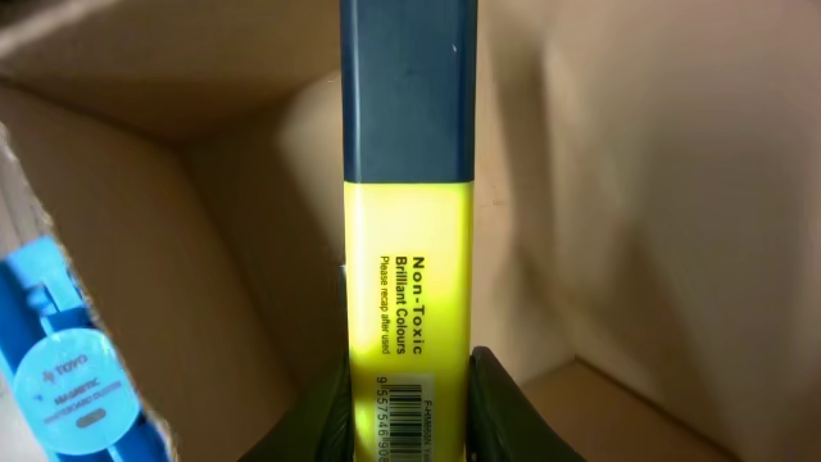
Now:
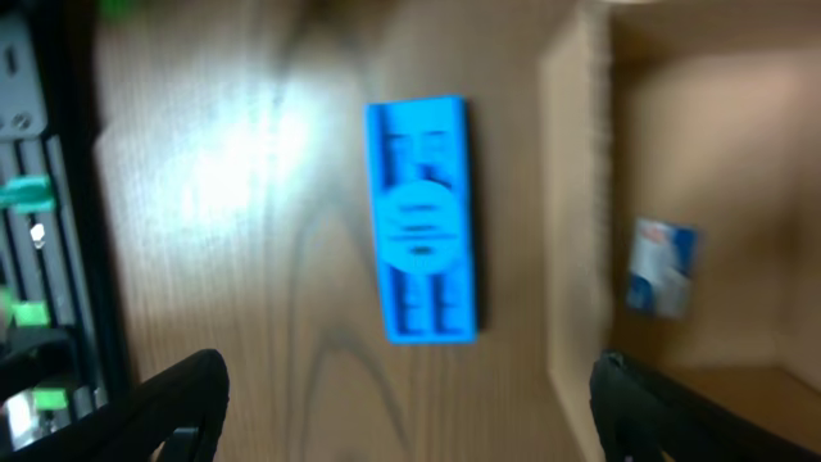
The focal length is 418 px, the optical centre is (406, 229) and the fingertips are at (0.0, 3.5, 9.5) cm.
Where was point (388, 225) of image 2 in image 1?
[38, 404]
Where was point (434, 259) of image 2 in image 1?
[109, 422]
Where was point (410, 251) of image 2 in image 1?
[76, 425]
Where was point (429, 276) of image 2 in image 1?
[116, 444]
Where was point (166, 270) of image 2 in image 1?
out of view
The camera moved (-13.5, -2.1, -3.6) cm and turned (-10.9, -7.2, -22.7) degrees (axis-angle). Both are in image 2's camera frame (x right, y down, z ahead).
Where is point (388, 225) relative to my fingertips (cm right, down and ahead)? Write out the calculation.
Same point in image 1: (38, 404)
Lens distortion: small
With the camera's turn undone = (38, 404) rotated by (10.9, 7.2, 22.7) degrees = (111, 182)
Parallax in x = 111 − 388 = -277 px
Pixels from centre = 111 − 406 = -295 px
Depth = (focal length × move right − pixels from centre × move ahead) ÷ parallax = (418 × (-13.5) − (-295) × (-3.6)) ÷ (-277) = (-5643 − 1062) ÷ (-277) = -6705 ÷ (-277) = 24.2 cm
Right of the camera = (x − centre x) × depth ÷ focal length = (388 − 406) × 24.2 ÷ 418 = -1.0 cm
Down from the camera = (y − centre y) × depth ÷ focal length = (225 − 229) × 24.2 ÷ 418 = -0.2 cm
From the fingertips = (right, down, depth) − fingertips = (-1.0, -0.2, 24.2) − (0.0, 3.5, 9.5) = (-1.0, -3.7, 14.7) cm
Would the fingertips close on that exact spot? no
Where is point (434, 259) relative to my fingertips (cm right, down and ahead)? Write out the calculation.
Same point in image 1: (109, 422)
Lens distortion: small
With the camera's turn undone = (109, 422) rotated by (10.9, 7.2, 22.7) degrees = (161, 221)
Parallax in x = 161 − 434 = -273 px
Pixels from centre = 161 − 406 = -245 px
Depth = (focal length × move right − pixels from centre × move ahead) ÷ parallax = (418 × (-13.5) − (-245) × (-3.6)) ÷ (-273) = (-5643 − 882) ÷ (-273) = -6525 ÷ (-273) = 23.9 cm
Right of the camera = (x − centre x) × depth ÷ focal length = (434 − 406) × 23.9 ÷ 418 = 1.6 cm
Down from the camera = (y − centre y) × depth ÷ focal length = (259 − 229) × 23.9 ÷ 418 = 1.7 cm
From the fingertips = (right, down, depth) − fingertips = (1.6, 1.7, 23.9) − (0.0, 3.5, 9.5) = (1.6, -1.8, 14.4) cm
Would the fingertips close on that exact spot? no
